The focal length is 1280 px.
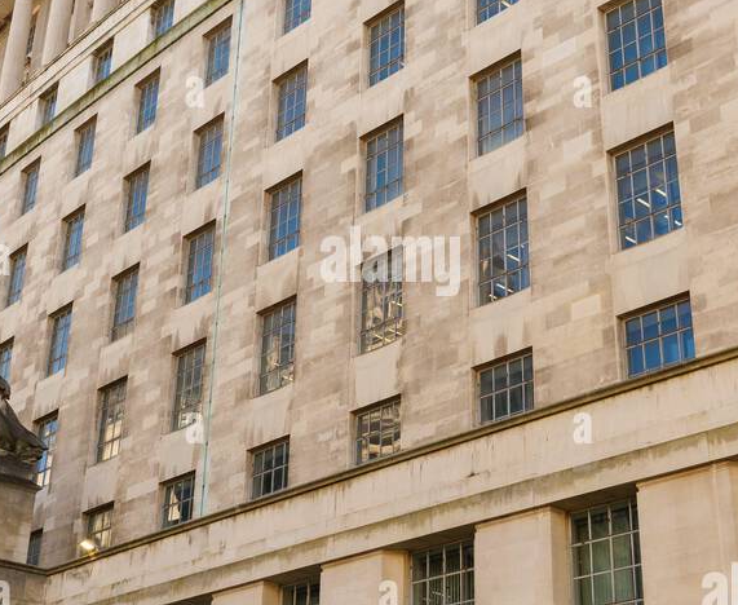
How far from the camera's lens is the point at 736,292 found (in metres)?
23.5

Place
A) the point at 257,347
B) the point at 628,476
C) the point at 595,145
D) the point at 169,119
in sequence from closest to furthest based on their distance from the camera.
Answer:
the point at 628,476 → the point at 595,145 → the point at 257,347 → the point at 169,119

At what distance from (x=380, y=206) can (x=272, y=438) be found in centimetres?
652

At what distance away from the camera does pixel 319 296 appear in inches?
1294

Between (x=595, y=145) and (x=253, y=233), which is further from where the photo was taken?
(x=253, y=233)

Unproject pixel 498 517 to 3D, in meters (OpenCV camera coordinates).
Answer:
(2.57, 4.28, 25.26)

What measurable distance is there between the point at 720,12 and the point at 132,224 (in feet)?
73.4

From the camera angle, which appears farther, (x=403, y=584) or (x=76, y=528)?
(x=76, y=528)

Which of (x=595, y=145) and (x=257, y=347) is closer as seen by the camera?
(x=595, y=145)

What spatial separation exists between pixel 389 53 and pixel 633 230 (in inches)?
447

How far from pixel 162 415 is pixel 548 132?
47.5 feet

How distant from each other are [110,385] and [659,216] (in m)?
20.0

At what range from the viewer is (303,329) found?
32.8 m

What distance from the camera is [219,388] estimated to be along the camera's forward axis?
3485 cm

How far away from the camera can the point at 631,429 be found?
23.6m

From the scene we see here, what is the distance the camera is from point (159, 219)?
1594 inches

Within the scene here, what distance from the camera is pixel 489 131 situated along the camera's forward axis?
30.7 meters

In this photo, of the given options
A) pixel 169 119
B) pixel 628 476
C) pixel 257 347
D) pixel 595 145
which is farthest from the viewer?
pixel 169 119

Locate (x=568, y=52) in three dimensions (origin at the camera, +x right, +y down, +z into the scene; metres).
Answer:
(4.55, -5.71, 29.21)

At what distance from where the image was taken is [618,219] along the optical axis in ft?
87.3

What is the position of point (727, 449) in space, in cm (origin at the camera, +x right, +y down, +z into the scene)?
(620, 254, 2197)

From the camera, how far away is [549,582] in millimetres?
23897

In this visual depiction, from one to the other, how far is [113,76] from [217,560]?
859 inches
